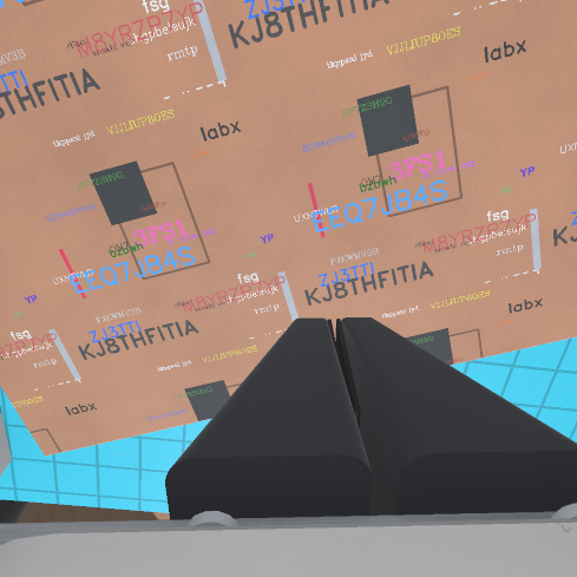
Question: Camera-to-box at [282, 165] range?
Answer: Roughly 148 mm

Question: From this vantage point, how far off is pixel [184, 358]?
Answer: Roughly 178 mm

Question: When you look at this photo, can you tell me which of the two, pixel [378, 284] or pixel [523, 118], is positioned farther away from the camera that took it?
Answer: Pixel [378, 284]

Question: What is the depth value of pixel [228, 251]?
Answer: Roughly 160 mm

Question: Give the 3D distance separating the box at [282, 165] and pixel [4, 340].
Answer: Roughly 113 mm

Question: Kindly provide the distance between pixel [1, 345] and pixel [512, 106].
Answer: Roughly 181 mm

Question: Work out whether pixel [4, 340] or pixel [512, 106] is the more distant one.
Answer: Pixel [4, 340]

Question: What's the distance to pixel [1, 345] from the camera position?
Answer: Roughly 175 mm

